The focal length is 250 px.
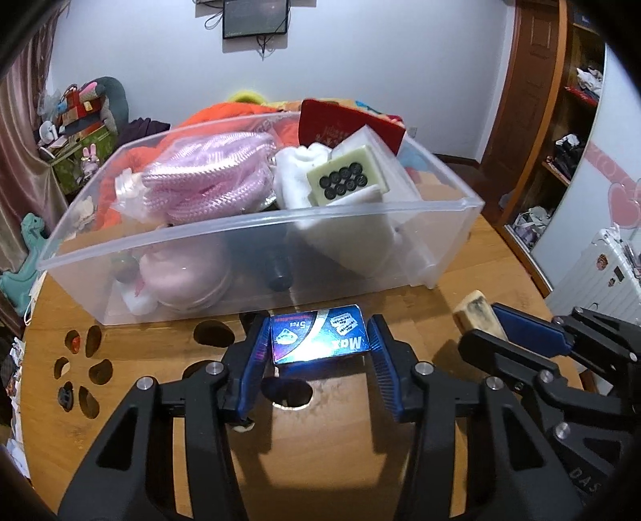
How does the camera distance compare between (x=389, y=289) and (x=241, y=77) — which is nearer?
(x=389, y=289)

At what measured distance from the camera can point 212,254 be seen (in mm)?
98

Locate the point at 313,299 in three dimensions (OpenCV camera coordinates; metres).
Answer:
(-0.005, 0.025, 0.149)

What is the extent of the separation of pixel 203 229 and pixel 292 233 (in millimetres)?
36

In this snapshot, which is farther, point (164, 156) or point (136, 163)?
point (136, 163)

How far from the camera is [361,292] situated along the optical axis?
0.508ft

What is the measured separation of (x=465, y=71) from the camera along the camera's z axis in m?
1.328

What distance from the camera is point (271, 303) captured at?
0.469 ft

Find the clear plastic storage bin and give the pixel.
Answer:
[256, 255]

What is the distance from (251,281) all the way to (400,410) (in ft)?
0.298

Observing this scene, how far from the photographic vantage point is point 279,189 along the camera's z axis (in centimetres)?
12.0

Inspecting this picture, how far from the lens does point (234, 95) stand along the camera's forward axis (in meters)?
1.304

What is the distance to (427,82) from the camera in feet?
4.684

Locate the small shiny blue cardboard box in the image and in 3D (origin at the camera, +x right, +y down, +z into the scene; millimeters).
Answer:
(319, 340), at (0, 40, 115)

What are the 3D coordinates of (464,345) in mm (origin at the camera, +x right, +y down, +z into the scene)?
(69, 42, 99)

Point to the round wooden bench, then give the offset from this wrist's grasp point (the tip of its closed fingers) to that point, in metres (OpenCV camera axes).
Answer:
(359, 453), offset (0.020, 0.063, -0.036)

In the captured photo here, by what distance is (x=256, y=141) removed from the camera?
0.139 meters

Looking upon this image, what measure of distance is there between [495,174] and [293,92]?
1.906 m

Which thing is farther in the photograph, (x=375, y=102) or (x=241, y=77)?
(x=375, y=102)

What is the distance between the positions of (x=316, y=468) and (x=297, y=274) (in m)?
0.102
